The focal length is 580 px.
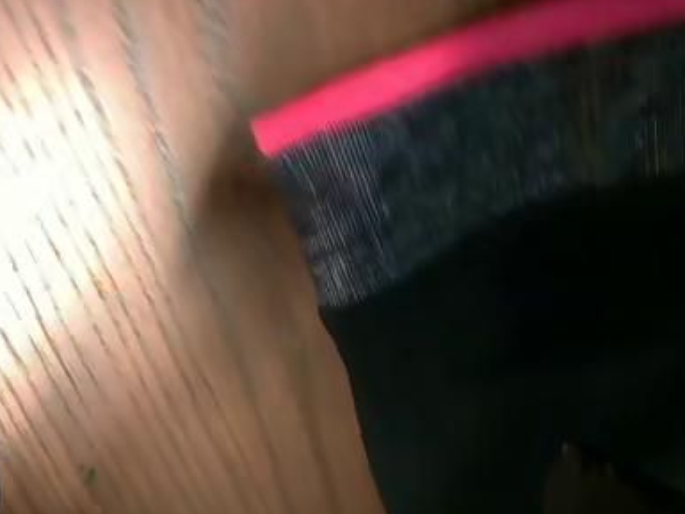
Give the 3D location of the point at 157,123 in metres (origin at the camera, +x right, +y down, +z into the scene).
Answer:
(-0.045, -0.032, 0.137)

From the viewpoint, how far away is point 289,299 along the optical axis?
0.516ft

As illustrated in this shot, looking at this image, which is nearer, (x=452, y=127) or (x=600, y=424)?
(x=452, y=127)

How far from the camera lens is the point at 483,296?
0.158 metres

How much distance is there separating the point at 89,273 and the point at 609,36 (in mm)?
135

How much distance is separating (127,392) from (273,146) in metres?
0.084

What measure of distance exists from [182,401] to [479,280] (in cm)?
8.9

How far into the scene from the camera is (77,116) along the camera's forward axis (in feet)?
0.437

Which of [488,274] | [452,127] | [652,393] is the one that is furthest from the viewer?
[652,393]

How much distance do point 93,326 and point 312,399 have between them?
6.6cm

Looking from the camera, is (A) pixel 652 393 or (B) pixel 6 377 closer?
(B) pixel 6 377

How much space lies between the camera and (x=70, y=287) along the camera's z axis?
0.146 m

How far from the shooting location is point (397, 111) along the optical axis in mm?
130

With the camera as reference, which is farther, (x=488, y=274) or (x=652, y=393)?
(x=652, y=393)

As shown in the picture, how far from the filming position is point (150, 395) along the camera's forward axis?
160 mm

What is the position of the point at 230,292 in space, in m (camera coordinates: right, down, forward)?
(-0.030, 0.010, 0.154)

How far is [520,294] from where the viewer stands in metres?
0.160

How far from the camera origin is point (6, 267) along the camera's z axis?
14.2 centimetres

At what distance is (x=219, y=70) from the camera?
5.33 inches

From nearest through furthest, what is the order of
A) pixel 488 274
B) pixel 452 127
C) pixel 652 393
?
pixel 452 127 < pixel 488 274 < pixel 652 393

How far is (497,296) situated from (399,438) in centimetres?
5.2

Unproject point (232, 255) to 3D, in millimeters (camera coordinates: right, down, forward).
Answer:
(-29, 0, 151)

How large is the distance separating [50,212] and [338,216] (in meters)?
0.073
